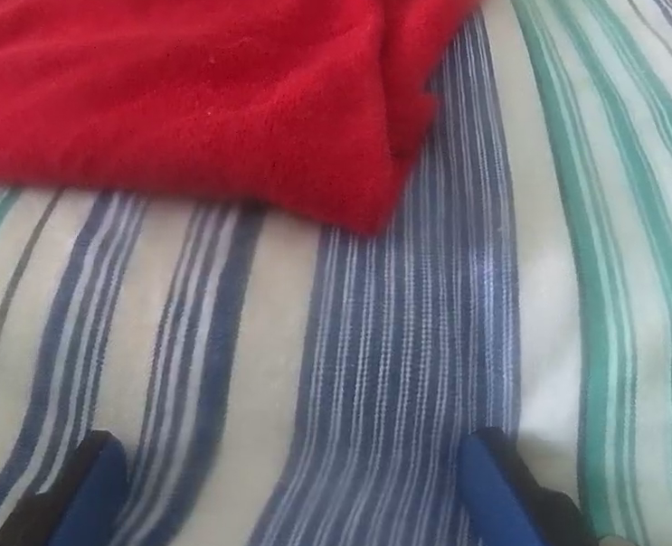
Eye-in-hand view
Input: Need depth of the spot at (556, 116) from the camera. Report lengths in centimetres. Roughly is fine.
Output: Approximately 16 centimetres.
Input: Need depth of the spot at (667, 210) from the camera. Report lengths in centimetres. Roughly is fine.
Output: Approximately 13 centimetres.
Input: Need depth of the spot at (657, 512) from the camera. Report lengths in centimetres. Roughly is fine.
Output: Approximately 8 centimetres.
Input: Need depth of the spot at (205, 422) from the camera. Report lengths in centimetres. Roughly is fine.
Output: Approximately 10 centimetres.
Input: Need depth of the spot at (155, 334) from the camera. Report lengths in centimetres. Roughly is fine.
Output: Approximately 11 centimetres.
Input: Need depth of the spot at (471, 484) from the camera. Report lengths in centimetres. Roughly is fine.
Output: Approximately 9 centimetres.
